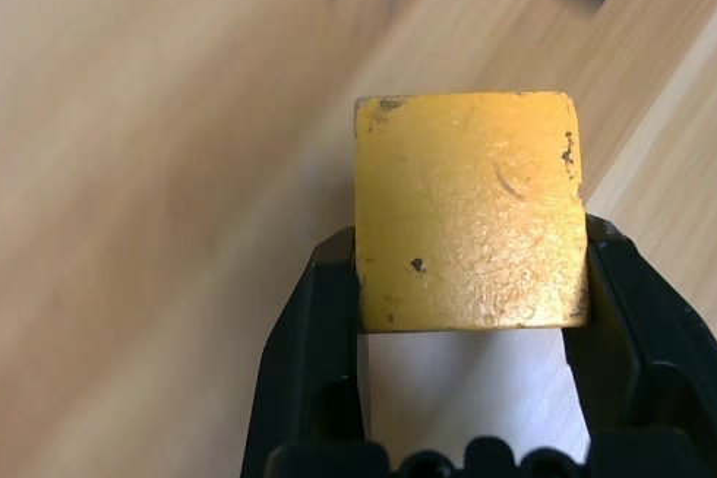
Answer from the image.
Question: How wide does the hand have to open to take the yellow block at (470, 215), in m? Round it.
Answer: 0.04

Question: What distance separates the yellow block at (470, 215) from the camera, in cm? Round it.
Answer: 10

